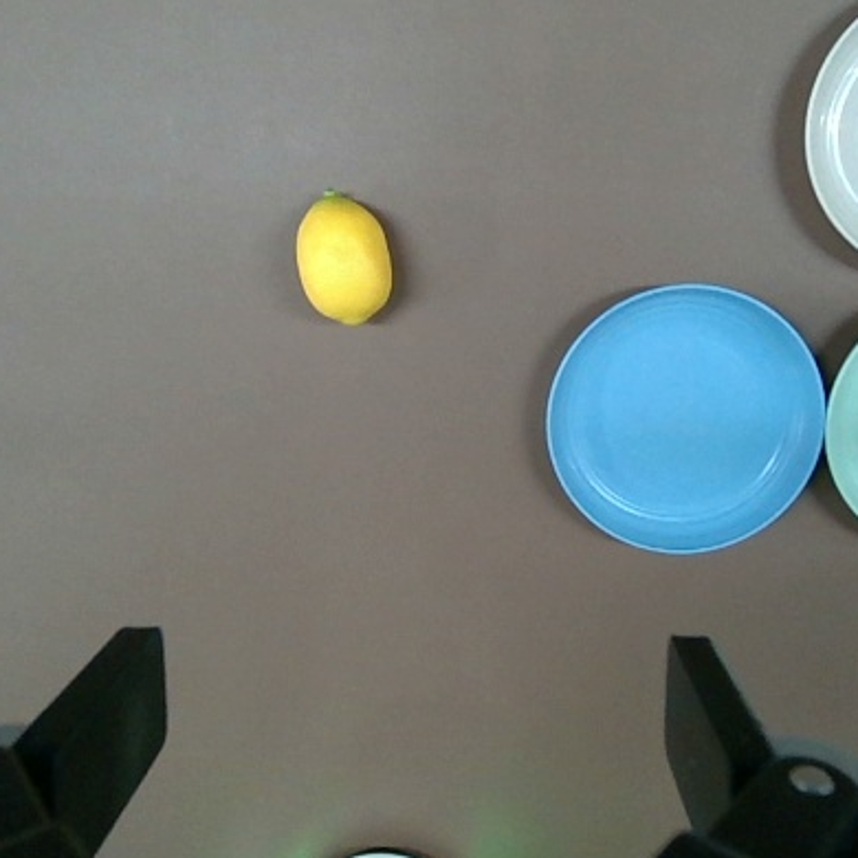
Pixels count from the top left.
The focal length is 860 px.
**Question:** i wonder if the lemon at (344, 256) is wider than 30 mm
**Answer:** Yep

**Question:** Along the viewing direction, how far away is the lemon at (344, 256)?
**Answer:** 561 mm

